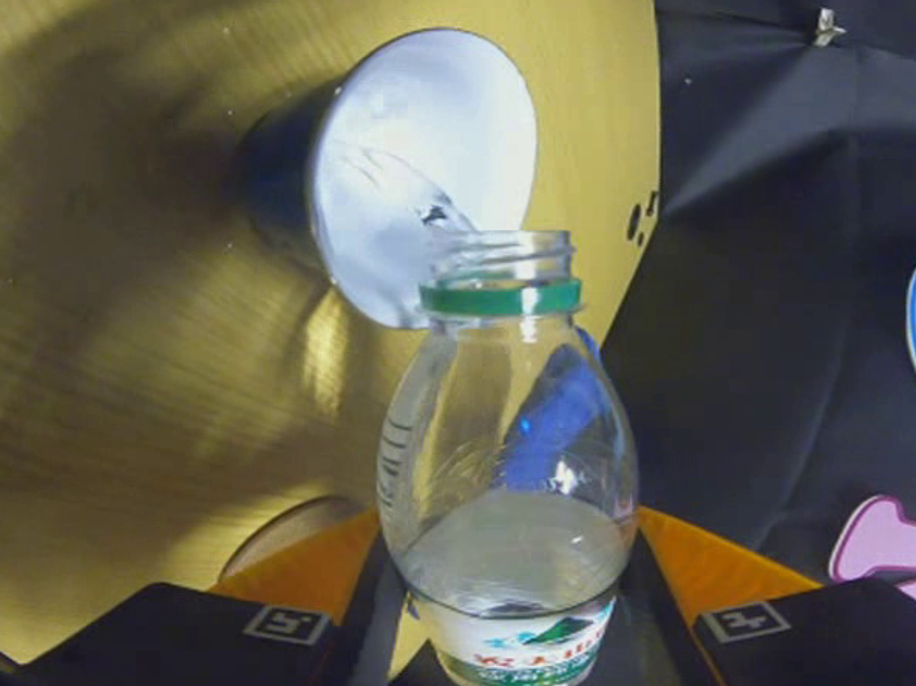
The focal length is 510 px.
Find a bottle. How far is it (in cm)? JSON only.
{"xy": [510, 453], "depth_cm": 10.0}
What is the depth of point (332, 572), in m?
0.10
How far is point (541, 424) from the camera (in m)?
0.10
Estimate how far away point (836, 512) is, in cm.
40.9
